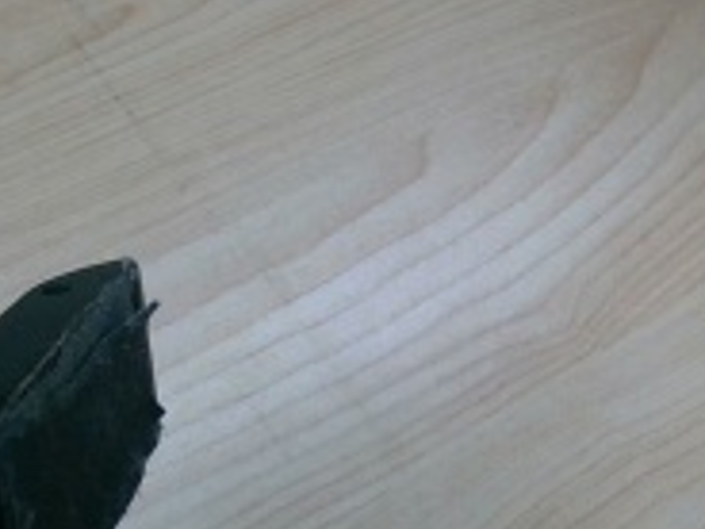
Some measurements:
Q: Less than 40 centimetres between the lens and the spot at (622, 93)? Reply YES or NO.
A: YES.
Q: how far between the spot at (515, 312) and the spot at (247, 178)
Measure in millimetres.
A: Roughly 85 millimetres.
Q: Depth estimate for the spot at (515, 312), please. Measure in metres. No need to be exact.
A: Roughly 0.22 metres.
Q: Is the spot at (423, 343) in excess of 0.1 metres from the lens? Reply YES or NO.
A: YES.
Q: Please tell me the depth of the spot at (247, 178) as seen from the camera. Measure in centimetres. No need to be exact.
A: Roughly 24 centimetres.
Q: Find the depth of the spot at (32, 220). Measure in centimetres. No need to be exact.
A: Roughly 23 centimetres.
